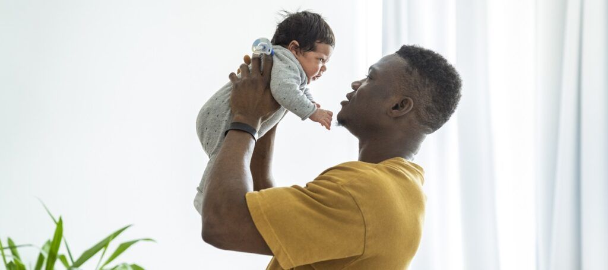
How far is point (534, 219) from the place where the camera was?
2.59 meters

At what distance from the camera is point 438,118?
1507 millimetres

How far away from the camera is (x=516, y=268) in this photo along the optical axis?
2.59 m

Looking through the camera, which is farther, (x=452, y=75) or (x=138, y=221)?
(x=138, y=221)

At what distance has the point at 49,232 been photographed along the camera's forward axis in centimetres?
216

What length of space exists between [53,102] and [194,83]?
614 millimetres

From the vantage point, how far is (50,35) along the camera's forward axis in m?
2.21

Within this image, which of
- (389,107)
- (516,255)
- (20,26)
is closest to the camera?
(389,107)

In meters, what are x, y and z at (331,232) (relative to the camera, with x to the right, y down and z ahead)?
(0.05, 0.19, 1.14)

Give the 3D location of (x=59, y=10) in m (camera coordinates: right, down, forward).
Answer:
(-0.93, -0.47, 2.24)

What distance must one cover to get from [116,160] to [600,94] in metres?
1.96

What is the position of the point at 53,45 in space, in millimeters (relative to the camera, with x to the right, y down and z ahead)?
(-938, -336, 2215)

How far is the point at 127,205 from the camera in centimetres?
237

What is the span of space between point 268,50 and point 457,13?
154cm

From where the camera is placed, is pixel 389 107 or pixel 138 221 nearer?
pixel 389 107

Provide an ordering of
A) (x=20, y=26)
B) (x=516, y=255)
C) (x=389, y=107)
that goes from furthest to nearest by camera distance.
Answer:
(x=516, y=255), (x=20, y=26), (x=389, y=107)

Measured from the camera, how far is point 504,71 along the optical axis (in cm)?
270

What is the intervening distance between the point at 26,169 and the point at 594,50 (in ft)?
7.35

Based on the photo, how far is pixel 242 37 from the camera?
273 cm

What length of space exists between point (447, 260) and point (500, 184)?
0.42m

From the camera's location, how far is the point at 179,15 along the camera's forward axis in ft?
8.42

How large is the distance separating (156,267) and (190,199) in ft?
1.03
